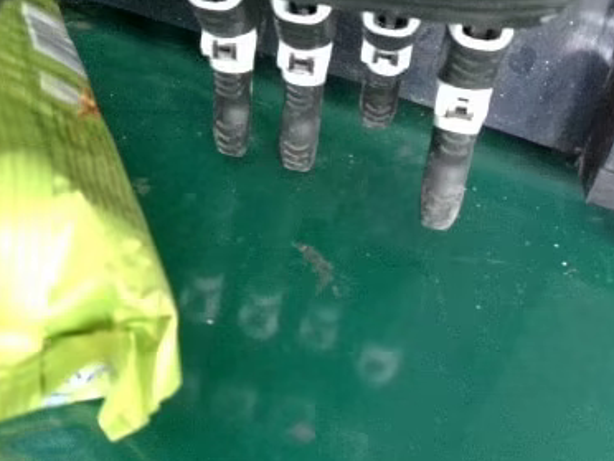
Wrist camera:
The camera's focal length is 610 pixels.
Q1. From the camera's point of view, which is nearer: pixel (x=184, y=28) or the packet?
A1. The packet

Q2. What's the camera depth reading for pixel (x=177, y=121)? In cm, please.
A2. Around 19.7 cm

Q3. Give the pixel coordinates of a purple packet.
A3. Not in this picture

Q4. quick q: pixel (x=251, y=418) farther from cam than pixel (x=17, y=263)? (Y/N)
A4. Y

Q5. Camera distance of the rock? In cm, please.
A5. Not in the image

